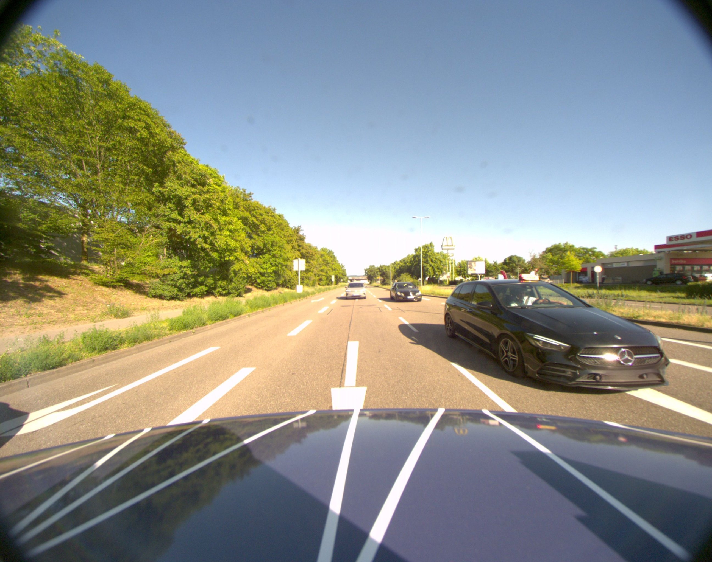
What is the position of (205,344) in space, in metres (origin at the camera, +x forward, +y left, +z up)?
(7.39, 4.50, -1.80)

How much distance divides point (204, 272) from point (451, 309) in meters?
15.6

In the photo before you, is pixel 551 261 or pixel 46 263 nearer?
pixel 46 263

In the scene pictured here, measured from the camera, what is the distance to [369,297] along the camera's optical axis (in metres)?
25.3

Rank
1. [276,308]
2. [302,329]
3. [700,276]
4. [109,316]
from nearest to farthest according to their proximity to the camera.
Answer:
[302,329] → [109,316] → [276,308] → [700,276]

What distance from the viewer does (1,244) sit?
31.2ft

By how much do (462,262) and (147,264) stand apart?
7785cm

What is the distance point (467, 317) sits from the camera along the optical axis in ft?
17.8

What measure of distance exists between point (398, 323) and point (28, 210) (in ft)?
51.5

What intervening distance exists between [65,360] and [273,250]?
78.9 feet

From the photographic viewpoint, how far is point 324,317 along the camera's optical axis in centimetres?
1215

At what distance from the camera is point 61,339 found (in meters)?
7.06

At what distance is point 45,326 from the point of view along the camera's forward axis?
8065 mm

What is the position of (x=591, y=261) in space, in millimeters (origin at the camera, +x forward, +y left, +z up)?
(61443, -57490, 5372)

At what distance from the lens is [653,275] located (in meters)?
34.3

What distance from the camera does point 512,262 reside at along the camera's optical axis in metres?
64.2

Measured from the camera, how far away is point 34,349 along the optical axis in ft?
18.1

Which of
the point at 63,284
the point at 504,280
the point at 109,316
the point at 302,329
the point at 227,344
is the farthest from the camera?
the point at 504,280

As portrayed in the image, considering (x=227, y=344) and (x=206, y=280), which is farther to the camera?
(x=206, y=280)

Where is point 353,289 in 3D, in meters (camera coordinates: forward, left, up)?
(22.57, 0.30, -0.50)

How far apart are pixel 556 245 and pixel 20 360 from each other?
8270 centimetres

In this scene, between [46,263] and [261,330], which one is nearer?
[261,330]

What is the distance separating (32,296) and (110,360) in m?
7.98
